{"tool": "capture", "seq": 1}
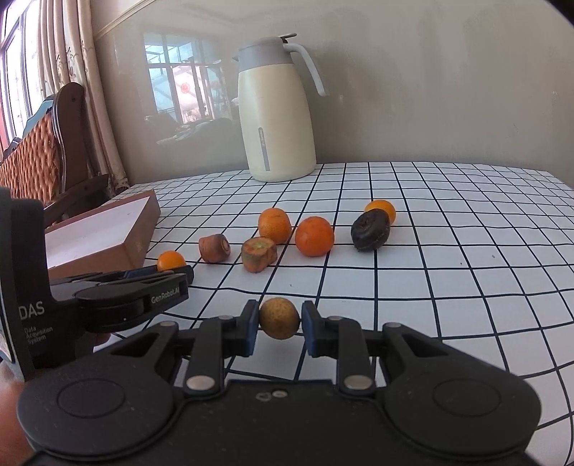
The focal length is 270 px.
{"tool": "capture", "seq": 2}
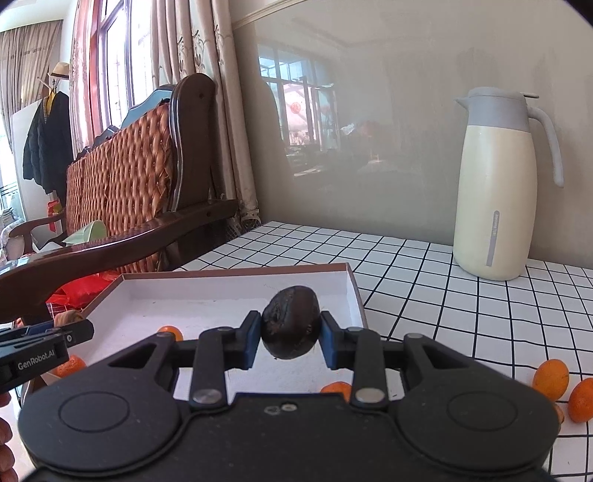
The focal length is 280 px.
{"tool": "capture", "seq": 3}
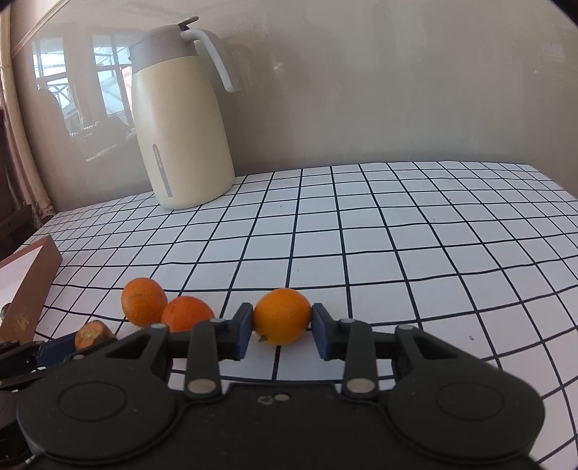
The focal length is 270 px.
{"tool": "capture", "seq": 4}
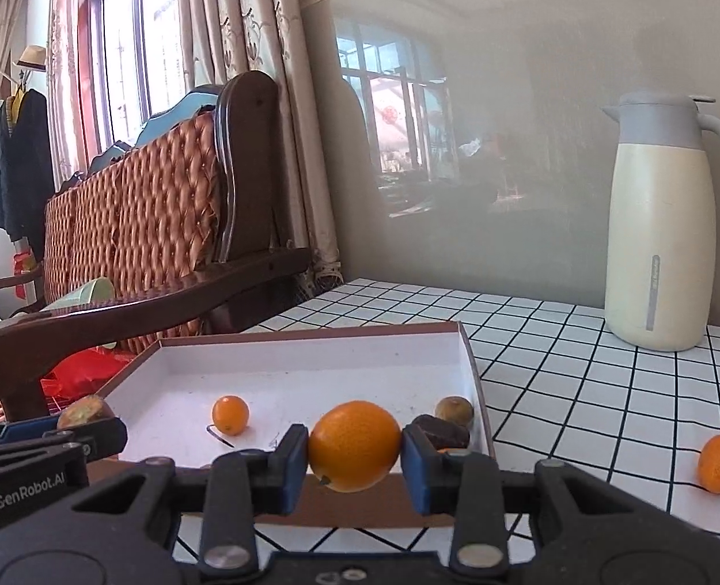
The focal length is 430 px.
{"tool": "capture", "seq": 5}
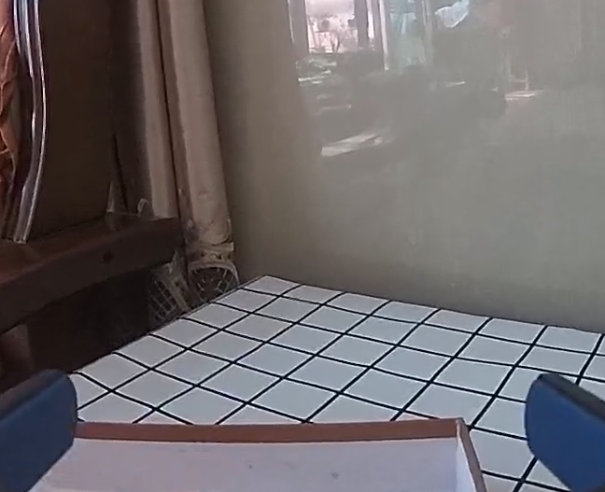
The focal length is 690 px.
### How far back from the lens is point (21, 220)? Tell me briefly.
Measured from the camera, point (21, 220) is 60 centimetres away.

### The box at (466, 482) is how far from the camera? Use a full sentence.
Judging by eye, the box at (466, 482) is 30 centimetres from the camera.

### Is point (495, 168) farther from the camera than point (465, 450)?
yes

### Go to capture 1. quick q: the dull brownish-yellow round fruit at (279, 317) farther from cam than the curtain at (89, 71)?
no

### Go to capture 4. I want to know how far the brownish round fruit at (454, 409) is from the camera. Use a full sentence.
Relative to the camera, the brownish round fruit at (454, 409) sits at a depth of 30 centimetres.

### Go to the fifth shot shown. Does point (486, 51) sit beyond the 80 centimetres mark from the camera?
no

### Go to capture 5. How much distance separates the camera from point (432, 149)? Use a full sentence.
Seen from the camera, point (432, 149) lies at a depth of 58 centimetres.

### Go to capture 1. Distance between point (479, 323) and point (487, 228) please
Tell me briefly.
Going straight from point (479, 323) to point (487, 228) covers 16 centimetres.

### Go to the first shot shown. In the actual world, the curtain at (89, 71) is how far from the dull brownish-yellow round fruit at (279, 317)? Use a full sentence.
The direct distance between the curtain at (89, 71) and the dull brownish-yellow round fruit at (279, 317) works out to 90 centimetres.

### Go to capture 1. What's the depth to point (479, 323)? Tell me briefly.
The distance from the camera to point (479, 323) is 15 centimetres.

